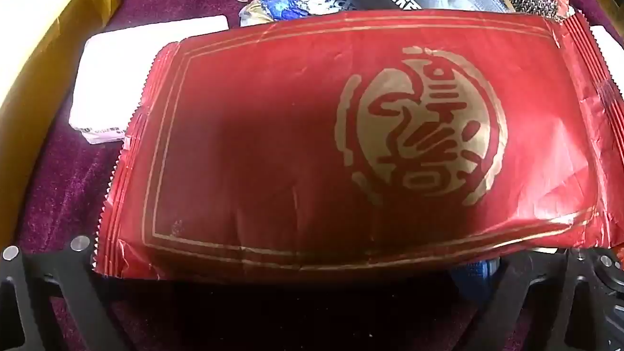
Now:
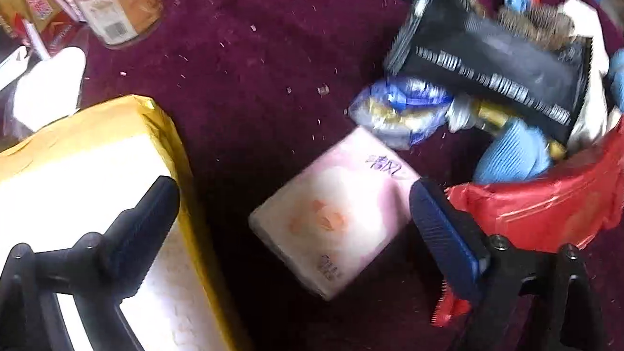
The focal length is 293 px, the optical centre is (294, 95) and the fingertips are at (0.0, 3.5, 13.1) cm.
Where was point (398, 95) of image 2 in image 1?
[283, 4]
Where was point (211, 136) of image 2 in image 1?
[140, 6]
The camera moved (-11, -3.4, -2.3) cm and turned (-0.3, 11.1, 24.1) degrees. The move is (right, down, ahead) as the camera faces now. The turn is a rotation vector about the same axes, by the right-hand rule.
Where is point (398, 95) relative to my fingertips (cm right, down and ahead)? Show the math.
Match in image 1: (283, 4)
Lens distortion: small
With the camera's turn undone = (283, 4) rotated by (0.3, -11.1, -24.1) degrees = (188, 24)
Parallax in x = 188 − 398 = -210 px
Pixels from centre = 188 − 294 = -106 px
Depth = (focal length × move right − pixels from centre × move ahead) ÷ parallax = (293 × (-11) − (-106) × (-2.3)) ÷ (-210) = (-3223 − 243.8) ÷ (-210) = -3466.8 ÷ (-210) = 16.5 cm
Right of the camera ≈ 6.1 cm
Down from the camera ≈ 0.0 cm
Offset = (right, down, depth) − fingertips = (6.1, 0.0, 16.5) − (0.0, 3.5, 13.1) = (6.1, -3.5, 3.4) cm
Would closing now pinch that exact spot? no
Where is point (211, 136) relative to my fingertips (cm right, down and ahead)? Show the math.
Match in image 1: (140, 6)
Lens distortion: too large to triangulate
Depth ≈ 18.2 cm
Right of the camera ≈ -5.4 cm
Down from the camera ≈ 2.6 cm
Offset = (right, down, depth) − fingertips = (-5.4, 2.6, 18.2) − (0.0, 3.5, 13.1) = (-5.4, -0.9, 5.1) cm
Would closing now pinch that exact spot? no
